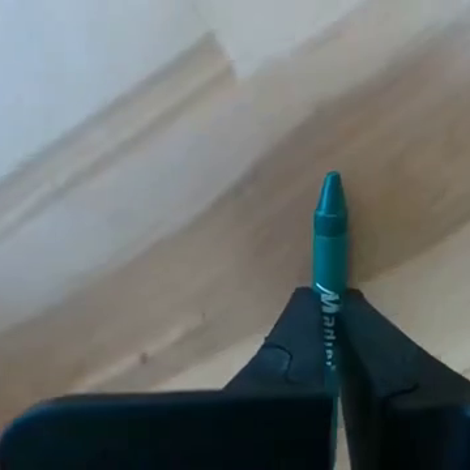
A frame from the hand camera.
> What up/down adjustment of the end effector, in its own frame, centers it on the green crayon near x=327, y=248?
A: down by 2cm
B: up by 2cm
B
